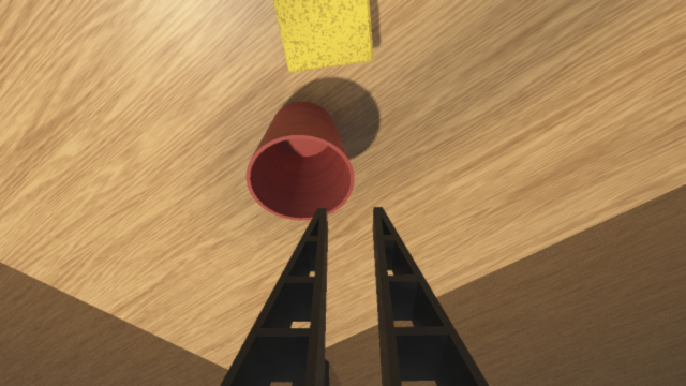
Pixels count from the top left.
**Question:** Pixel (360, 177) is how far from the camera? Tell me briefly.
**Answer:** Maybe 16.4 inches.

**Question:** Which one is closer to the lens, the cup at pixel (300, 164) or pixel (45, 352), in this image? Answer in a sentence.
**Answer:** That would be the cup at pixel (300, 164).

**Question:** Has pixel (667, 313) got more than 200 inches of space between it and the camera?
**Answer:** no

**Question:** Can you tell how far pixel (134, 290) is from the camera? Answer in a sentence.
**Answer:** I'd estimate 20.3 inches.

